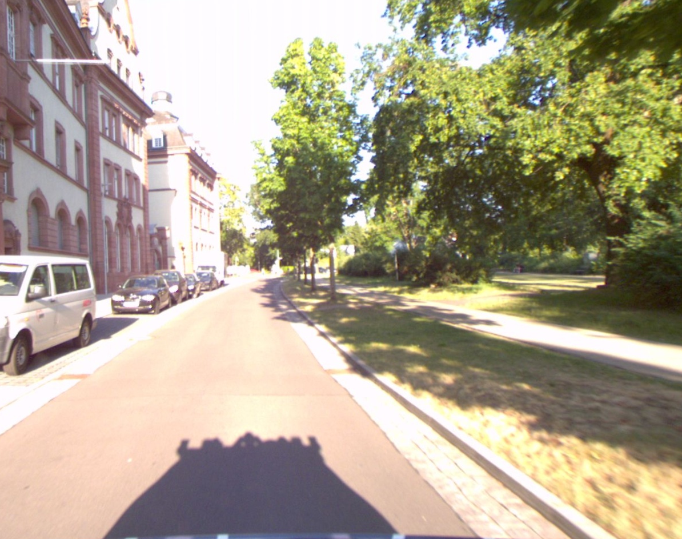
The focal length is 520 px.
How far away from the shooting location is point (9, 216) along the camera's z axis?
1722 centimetres

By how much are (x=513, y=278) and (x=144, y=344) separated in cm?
7329

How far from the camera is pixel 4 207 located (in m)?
16.8

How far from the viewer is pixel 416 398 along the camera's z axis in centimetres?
920

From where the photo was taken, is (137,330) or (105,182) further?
(105,182)

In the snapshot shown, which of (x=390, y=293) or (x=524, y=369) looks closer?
(x=524, y=369)

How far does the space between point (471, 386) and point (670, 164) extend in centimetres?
859

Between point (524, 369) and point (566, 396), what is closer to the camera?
point (566, 396)

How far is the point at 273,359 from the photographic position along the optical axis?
44.5ft

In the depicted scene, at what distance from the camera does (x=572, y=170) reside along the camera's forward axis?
13.0m

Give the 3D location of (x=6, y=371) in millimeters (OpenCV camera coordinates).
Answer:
(-5152, 1572, 7044)

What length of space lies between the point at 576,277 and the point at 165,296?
47.6 m

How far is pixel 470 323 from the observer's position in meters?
19.7

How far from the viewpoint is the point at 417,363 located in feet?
40.2

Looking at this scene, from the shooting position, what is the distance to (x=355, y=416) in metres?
8.35

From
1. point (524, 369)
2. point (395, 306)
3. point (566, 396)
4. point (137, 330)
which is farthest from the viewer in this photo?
point (395, 306)

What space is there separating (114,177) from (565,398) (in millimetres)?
32885

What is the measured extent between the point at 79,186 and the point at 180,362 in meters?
23.1

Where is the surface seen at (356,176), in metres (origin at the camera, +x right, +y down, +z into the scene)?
(0.27, -3.31, 19.31)

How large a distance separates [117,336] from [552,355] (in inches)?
414

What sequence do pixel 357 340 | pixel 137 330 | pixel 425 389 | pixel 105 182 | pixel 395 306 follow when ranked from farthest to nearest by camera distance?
1. pixel 105 182
2. pixel 395 306
3. pixel 357 340
4. pixel 137 330
5. pixel 425 389

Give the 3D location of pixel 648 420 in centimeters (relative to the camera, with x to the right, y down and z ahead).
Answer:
(371, 192, 768)

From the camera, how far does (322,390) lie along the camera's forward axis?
10.2 m
